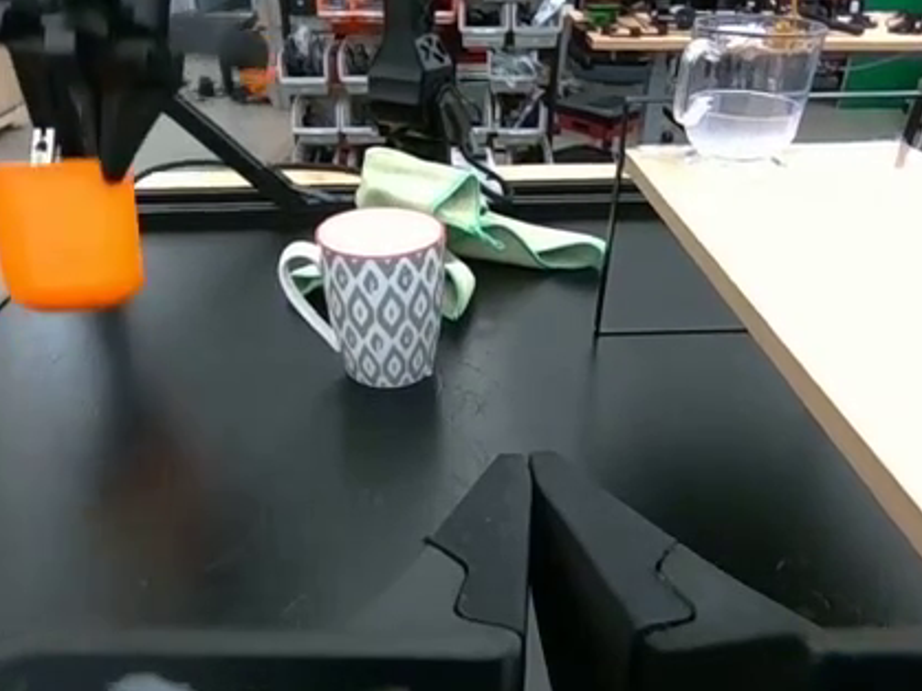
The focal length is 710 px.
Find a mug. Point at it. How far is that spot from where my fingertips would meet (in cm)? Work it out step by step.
Where the fingertips would meet: at (520, 483), depth ≈ 10.9 cm
Mug: at (67, 229), depth ≈ 43.4 cm
Ahead = object depth - fingertip depth = 43.4 - 10.9 = 32.5 cm
Right of the fingertips ≈ -24.6 cm
Down from the fingertips ≈ -9.9 cm
Total distance = √(ahead² + right² + down²) = √(32.5² + (-24.6)² + (-9.9)²) = 41.9 cm
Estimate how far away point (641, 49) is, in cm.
239.2
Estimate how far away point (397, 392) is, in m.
0.495
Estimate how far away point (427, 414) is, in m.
0.476
